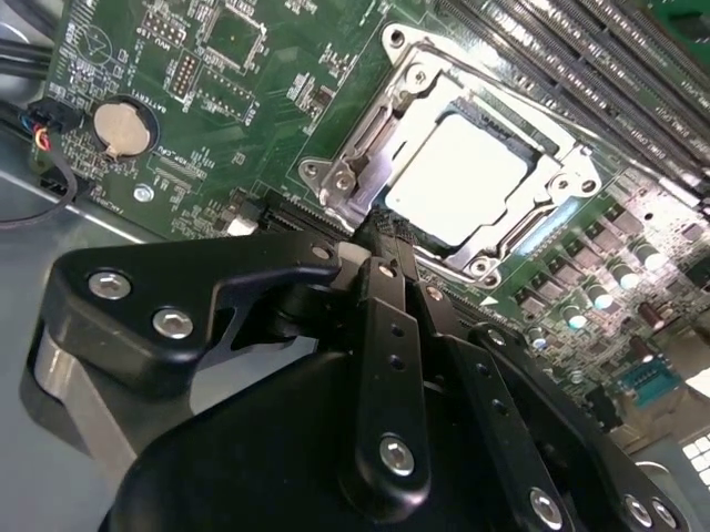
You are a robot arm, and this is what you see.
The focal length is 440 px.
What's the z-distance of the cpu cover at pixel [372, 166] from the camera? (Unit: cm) roughly 16.2 centimeters
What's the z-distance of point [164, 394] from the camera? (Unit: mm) roughly 69 millimeters
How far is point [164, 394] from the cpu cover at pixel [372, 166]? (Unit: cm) roughly 11.5 centimeters
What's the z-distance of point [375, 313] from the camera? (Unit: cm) roughly 9.5 centimeters
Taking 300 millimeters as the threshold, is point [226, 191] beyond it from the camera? no
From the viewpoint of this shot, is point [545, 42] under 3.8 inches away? no
